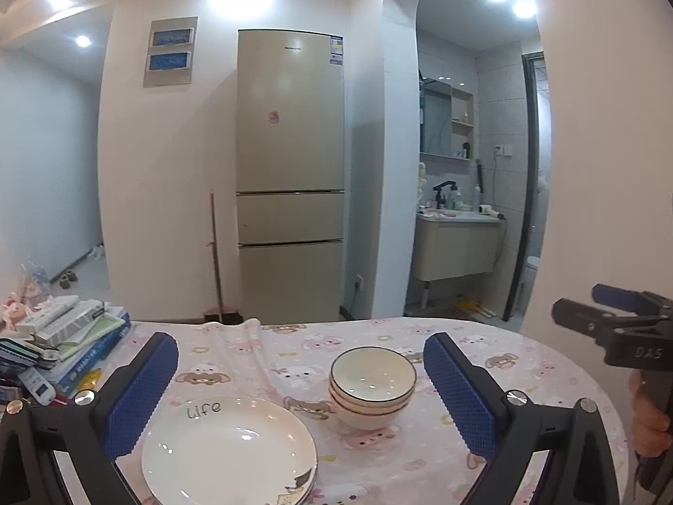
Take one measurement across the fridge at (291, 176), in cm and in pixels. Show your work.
Real size ≈ 50.8 cm
Opposite edges: (236, 176), (343, 176)
Size in the image = 343 − 236 = 107 px
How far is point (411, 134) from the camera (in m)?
1.487
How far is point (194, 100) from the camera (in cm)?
155.8
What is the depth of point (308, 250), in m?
1.446
